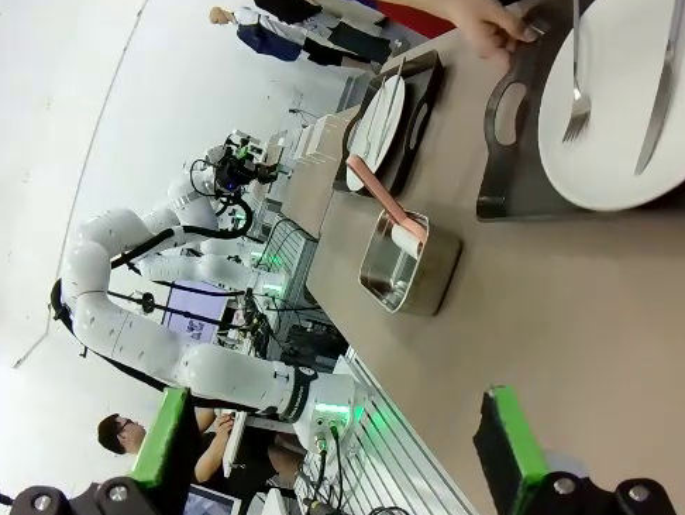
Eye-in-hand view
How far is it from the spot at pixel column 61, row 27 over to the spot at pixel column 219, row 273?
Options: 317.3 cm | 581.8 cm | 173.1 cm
317.3 cm
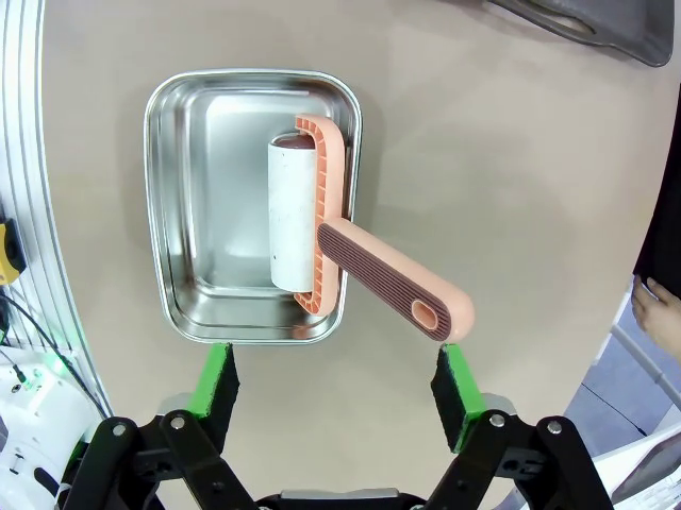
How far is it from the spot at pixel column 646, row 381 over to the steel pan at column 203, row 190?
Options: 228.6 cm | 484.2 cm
228.6 cm
